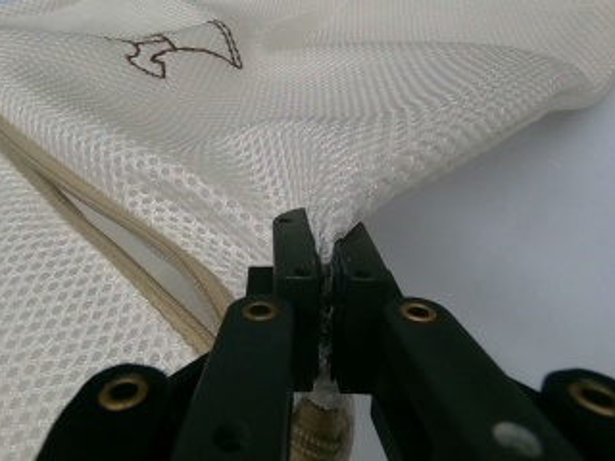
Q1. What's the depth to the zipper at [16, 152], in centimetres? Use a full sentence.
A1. The camera is separated from the zipper at [16, 152] by 17.1 cm.

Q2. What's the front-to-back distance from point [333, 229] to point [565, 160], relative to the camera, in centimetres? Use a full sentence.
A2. Along the optical axis, point [565, 160] is offset behind point [333, 229] by 12.4 cm.

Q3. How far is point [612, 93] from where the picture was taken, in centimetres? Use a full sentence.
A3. The camera is separated from point [612, 93] by 24.1 cm.

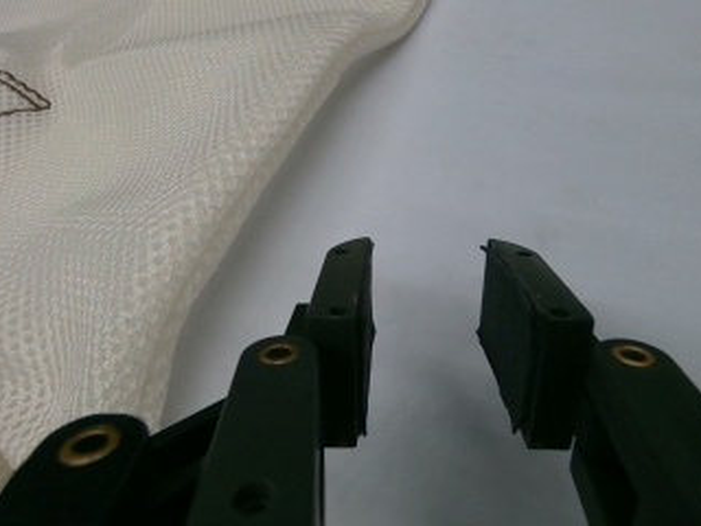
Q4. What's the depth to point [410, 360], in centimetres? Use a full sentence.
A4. The camera is separated from point [410, 360] by 12.8 cm.

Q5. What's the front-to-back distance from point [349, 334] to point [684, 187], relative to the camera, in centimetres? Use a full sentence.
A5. Along the optical axis, point [684, 187] is offset behind point [349, 334] by 6.7 cm.

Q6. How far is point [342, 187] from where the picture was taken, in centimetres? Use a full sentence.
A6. The camera is separated from point [342, 187] by 17.3 cm.

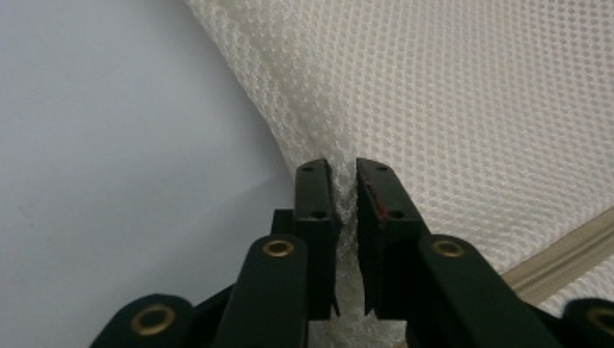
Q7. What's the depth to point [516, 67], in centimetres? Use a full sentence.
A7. The camera is separated from point [516, 67] by 17.8 cm.

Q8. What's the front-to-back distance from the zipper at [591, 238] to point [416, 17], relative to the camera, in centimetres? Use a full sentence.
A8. Along the optical axis, point [416, 17] is offset behind the zipper at [591, 238] by 2.6 cm.

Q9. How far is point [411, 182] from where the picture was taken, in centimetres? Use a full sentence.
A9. The camera is separated from point [411, 182] by 13.4 cm.

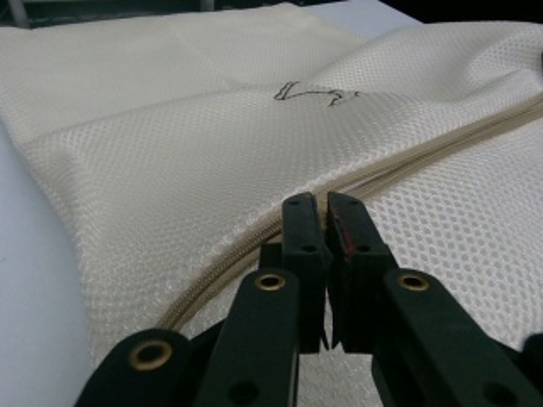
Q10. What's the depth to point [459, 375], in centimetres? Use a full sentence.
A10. The camera is separated from point [459, 375] by 4.9 cm.

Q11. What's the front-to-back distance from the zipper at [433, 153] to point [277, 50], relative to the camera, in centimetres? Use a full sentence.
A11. Along the optical axis, point [277, 50] is offset behind the zipper at [433, 153] by 21.3 cm.

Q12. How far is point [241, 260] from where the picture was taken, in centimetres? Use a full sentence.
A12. The camera is separated from point [241, 260] by 13.3 cm.

